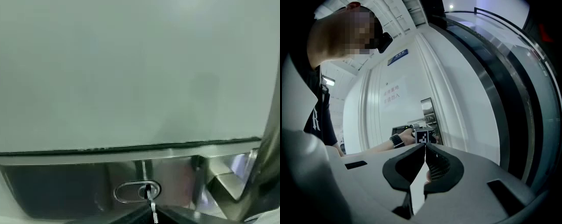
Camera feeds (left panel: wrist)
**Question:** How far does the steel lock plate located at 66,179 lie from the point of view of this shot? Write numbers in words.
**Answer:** Eleven centimetres.

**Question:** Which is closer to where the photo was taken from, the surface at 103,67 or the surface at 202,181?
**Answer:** The surface at 103,67.

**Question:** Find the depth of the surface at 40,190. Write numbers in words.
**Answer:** Eleven centimetres.

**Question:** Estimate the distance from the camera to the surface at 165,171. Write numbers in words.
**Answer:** Eleven centimetres.

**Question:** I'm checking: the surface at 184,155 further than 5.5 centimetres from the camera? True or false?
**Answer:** True.

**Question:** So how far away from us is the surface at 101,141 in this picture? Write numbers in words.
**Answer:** Eleven centimetres.

